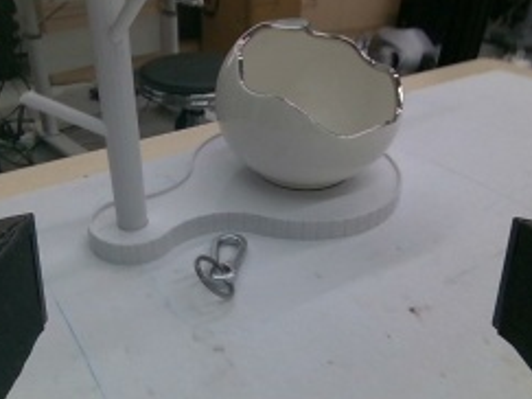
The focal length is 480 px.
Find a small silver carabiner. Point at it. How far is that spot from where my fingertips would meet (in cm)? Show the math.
Where the fingertips would meet: pixel (264, 235), depth ≈ 11.2 cm
Small silver carabiner: pixel (220, 264), depth ≈ 29.6 cm
Forward = object depth - fingertip depth = 29.6 - 11.2 = 18.4 cm
Right of the fingertips ≈ -1.0 cm
Down from the fingertips ≈ 2.9 cm
Straight-line distance = √(forward² + right² + down²) = √(18.4² + (-1.0)² + 2.9²) = 18.7 cm
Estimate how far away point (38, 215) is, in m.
0.344
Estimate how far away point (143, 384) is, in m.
0.222
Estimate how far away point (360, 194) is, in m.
0.353
